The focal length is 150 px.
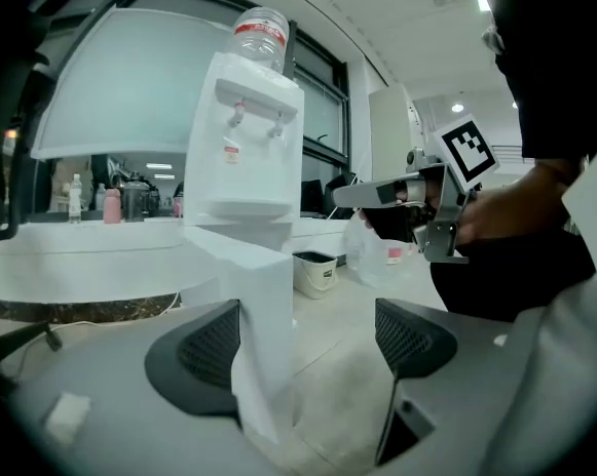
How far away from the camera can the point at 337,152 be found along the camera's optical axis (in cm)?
143.4

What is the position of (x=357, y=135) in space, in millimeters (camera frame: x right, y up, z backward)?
(641, 1128, -1442)

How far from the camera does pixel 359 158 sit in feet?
4.840

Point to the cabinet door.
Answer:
(261, 303)

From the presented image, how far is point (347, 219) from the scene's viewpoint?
4.201ft

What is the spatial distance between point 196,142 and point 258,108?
20.4 centimetres

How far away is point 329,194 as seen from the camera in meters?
1.277

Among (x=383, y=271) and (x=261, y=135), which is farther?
(x=383, y=271)

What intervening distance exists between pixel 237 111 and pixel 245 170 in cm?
14.1

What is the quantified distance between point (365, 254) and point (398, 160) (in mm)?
1012

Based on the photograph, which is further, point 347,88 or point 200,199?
point 347,88

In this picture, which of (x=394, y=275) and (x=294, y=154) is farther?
(x=394, y=275)

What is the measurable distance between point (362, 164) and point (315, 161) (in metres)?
0.491

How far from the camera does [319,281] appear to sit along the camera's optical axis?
722mm

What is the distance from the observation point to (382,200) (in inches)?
5.89

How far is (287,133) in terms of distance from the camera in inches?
15.81

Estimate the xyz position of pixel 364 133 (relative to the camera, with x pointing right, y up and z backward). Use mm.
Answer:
(701, 1119, -1378)

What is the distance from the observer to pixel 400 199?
14.5cm
